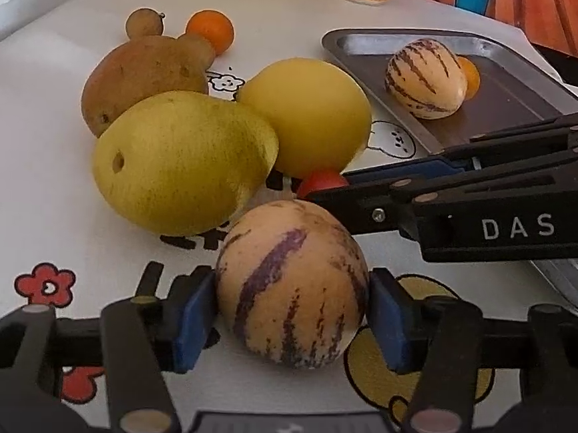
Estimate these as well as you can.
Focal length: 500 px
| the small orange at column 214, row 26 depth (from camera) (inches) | 13 |
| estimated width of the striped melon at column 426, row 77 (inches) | 2 |
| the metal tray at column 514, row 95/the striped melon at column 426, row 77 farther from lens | metal tray |
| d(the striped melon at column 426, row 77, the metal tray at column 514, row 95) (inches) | 6 |
